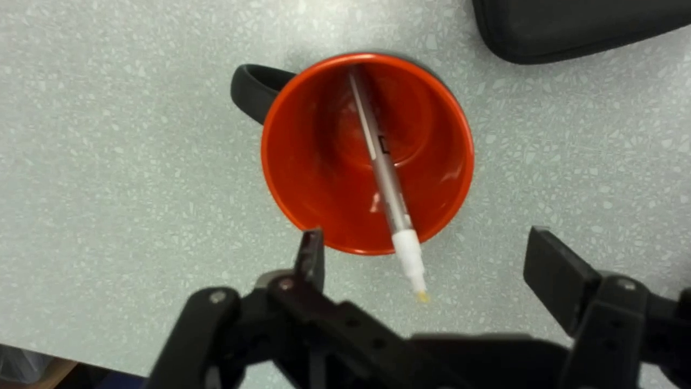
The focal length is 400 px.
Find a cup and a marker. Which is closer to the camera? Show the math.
Cup: pixel (315, 157), depth ≈ 21.5 cm
Marker: pixel (404, 235), depth ≈ 16.5 cm
Depths: 16.5 < 21.5
Closer to the camera: marker
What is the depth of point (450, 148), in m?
0.183
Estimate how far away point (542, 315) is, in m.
0.277
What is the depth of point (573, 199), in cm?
24.0
